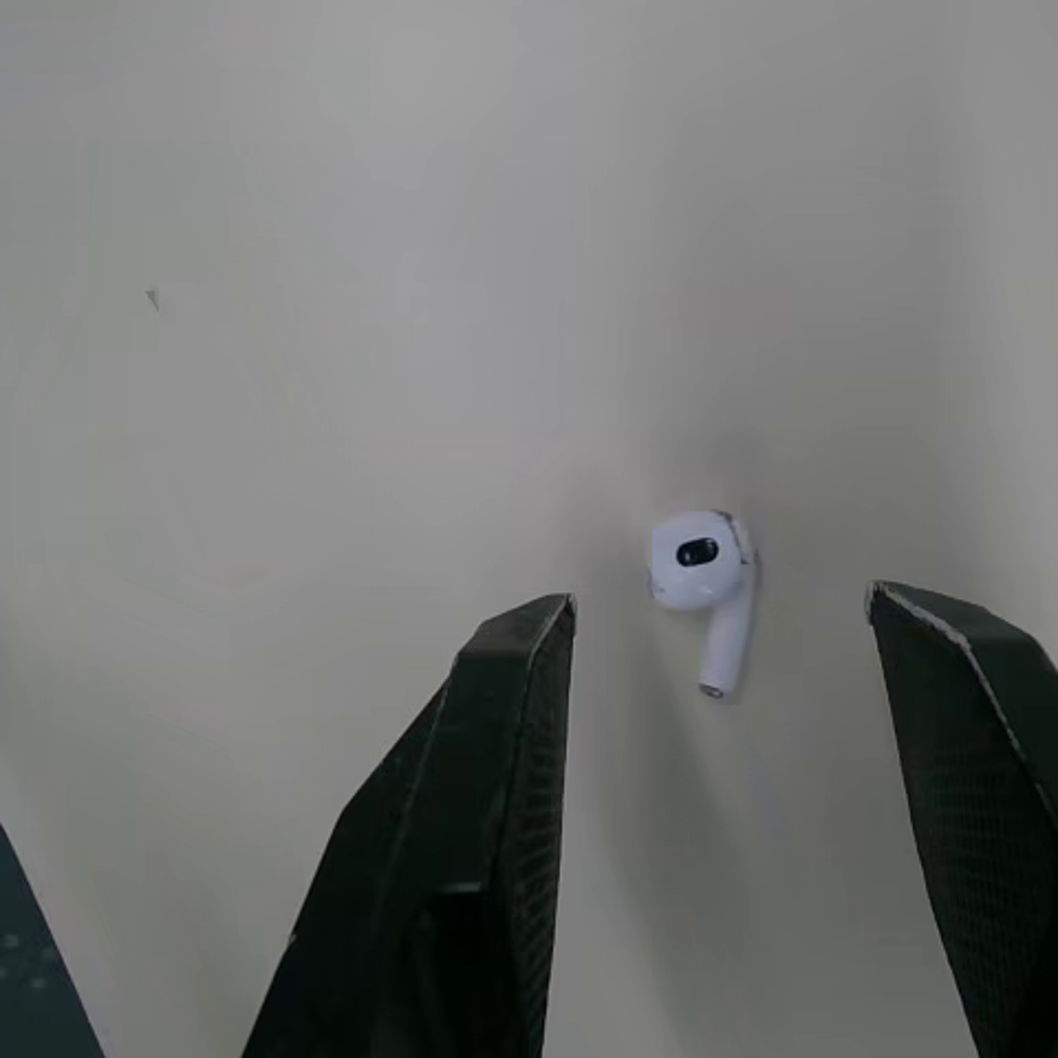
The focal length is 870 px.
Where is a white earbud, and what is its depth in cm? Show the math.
Pixel: (704, 552)
Endpoints: (662, 605), (752, 605)
Size in the image = 752 - 662 = 90 px
Actual size ≈ 1.4 cm
Depth = focal length · actual size / size in the image = 870 · 1.4 / 90 = 13.5 cm
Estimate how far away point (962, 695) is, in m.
0.075
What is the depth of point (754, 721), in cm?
13.2
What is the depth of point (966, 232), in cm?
12.1
